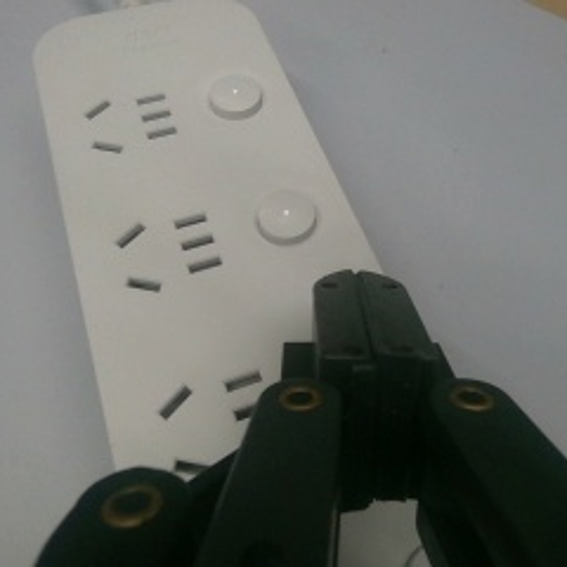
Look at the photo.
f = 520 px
Express the location of the white power strip relative to the camera as a 3D vector in cm, with the axes being x right, y up, z backward. -> -2.2, 1.7, -12.4
xyz of the round button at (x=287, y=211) relative to the camera, in cm, axes x right, y up, z backward. -> -0.3, 1.7, -12.4
